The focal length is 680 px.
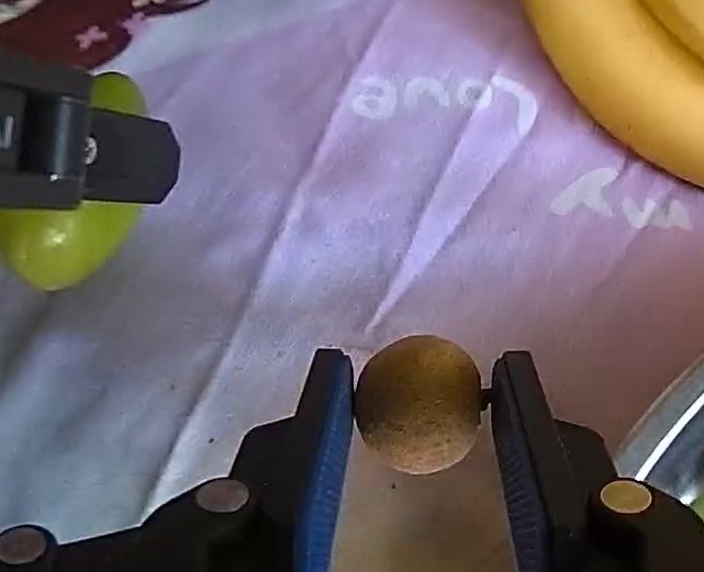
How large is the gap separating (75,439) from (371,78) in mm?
130

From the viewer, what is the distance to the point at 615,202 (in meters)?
0.18

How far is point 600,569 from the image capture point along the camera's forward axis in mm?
72

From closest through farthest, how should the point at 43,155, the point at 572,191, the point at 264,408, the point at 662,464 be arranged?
the point at 43,155 → the point at 662,464 → the point at 264,408 → the point at 572,191

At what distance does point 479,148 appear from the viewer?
18.6 centimetres

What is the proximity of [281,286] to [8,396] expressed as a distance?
79 mm

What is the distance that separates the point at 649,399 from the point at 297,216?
10.4cm

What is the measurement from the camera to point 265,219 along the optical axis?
0.582 ft

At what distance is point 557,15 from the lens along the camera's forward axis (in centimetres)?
17.5

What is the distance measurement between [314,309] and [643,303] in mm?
88

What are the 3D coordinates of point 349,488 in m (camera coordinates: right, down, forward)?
(-0.001, 0.048, 0.154)

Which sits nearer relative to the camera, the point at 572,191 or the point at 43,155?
the point at 43,155

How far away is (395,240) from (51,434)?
103mm

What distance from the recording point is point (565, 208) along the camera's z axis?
18.2 cm

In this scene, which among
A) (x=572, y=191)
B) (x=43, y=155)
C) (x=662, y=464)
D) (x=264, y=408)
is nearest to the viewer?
(x=43, y=155)

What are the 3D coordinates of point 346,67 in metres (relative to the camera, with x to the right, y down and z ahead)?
(-0.002, -0.065, 0.195)

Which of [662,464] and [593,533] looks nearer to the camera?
[593,533]

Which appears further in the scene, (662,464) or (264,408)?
(264,408)

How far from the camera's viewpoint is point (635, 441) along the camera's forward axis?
5.06 inches

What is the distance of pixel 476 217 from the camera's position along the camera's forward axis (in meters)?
0.18

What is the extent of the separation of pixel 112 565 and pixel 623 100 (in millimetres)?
171

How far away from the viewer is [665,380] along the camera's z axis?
164 mm

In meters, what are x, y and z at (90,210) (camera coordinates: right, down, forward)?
(-0.057, -0.015, 0.138)
